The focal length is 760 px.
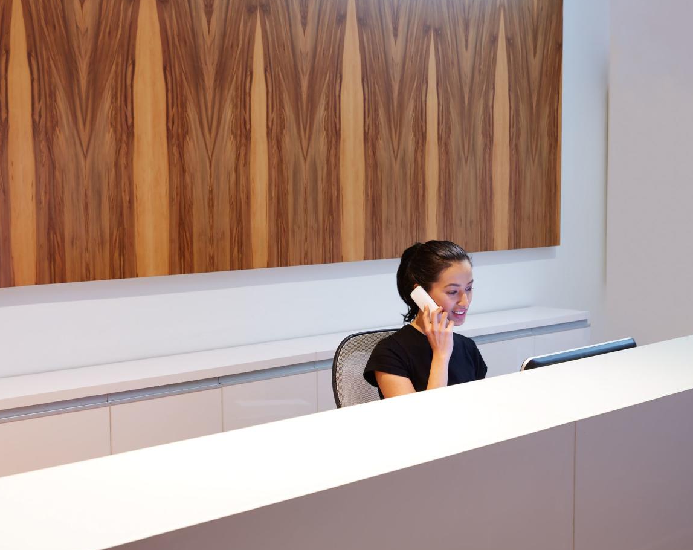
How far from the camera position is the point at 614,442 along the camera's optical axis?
1233 millimetres

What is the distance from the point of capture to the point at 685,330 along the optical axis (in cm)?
476

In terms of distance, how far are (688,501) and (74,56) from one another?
2.72 meters

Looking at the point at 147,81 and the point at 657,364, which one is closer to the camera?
the point at 657,364

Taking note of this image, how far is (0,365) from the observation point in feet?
10.0

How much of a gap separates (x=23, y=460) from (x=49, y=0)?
1760mm

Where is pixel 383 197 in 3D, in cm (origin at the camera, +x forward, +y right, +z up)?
(404, 19, 41)

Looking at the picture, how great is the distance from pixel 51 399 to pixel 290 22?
2039 millimetres

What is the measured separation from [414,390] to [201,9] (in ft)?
6.58

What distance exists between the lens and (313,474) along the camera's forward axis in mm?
970

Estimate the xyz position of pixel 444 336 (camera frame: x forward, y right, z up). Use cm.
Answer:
(240, 31, -19)

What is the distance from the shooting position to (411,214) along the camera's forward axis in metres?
4.15

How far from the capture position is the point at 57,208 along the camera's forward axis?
307 cm

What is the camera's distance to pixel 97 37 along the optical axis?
3112 mm

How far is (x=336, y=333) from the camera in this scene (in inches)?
157

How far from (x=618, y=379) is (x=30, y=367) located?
8.09ft

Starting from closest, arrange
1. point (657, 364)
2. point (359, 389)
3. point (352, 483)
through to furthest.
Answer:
point (352, 483) → point (657, 364) → point (359, 389)

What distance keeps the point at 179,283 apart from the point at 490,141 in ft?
6.71

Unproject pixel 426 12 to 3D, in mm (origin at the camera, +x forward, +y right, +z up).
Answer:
(4132, 431, 1419)

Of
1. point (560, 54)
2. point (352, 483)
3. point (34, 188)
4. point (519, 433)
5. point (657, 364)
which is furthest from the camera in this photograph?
point (560, 54)

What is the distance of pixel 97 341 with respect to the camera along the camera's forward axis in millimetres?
3271

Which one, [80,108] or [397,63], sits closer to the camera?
[80,108]
